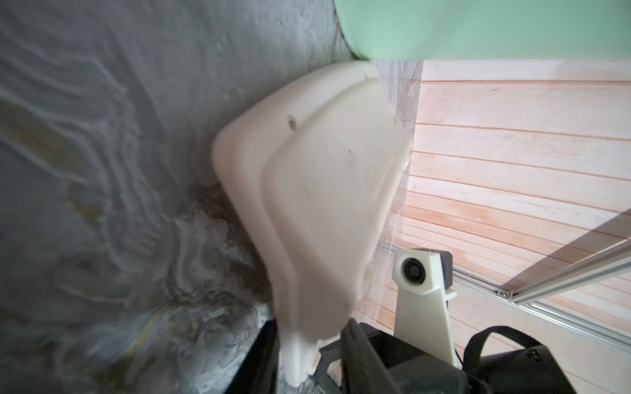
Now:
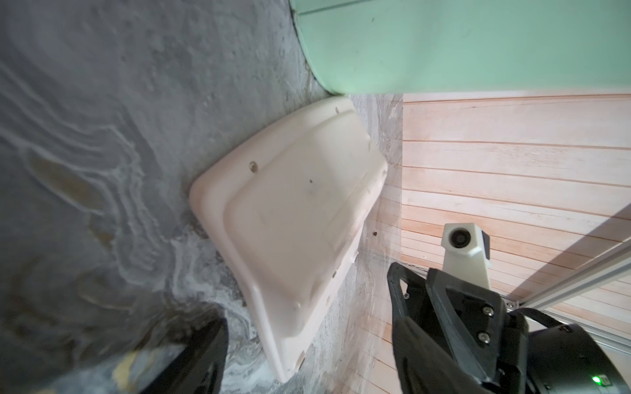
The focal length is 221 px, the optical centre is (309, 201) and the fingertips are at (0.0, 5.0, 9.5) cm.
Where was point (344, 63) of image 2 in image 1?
[377, 19]
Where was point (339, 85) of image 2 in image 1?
[368, 47]
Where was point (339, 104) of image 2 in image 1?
[367, 68]
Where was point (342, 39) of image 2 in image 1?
out of view
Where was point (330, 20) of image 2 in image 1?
out of view
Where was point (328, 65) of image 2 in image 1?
[359, 19]
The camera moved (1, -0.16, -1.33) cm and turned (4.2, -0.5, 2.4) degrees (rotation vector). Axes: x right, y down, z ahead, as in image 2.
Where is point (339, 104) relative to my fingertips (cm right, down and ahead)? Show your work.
Same point in image 1: (367, 68)
Lens distortion: small
Without the rotation = (367, 68) rotated by (-4.2, 0.5, -2.4) degrees = (362, 87)
Shift in x = 362 - 339 = 23 px
Pixels from centre = 362 - 309 = 53 px
Depth = (focal length · move right - pixels from centre · move ahead) / shift = (221 · 1 - 53 · (-1.33)) / 23 = (221 - (-70.49)) / 23 = 291.49 / 23 = 12.7 cm
Right of the camera ≈ 1.7 cm
Down from the camera ≈ -5.2 cm
From the fingertips = (right, down, depth) - fingertips = (1.7, -5.2, 12.7) - (0.0, 5.0, 9.5) = (1.7, -10.2, 3.2) cm
Would the fingertips close on that exact spot? no
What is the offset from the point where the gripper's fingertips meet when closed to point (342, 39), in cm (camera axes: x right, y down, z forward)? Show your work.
Same point in image 1: out of view, so can't triangulate
Depth by eye ≈ 9.2 cm
Right of the camera ≈ 1.4 cm
Down from the camera ≈ -6.3 cm
From the fingertips = (right, down, depth) - fingertips = (1.4, -6.3, 9.2) - (0.0, 5.0, 9.5) = (1.4, -11.3, -0.3) cm
Would the fingertips close on that exact spot? no
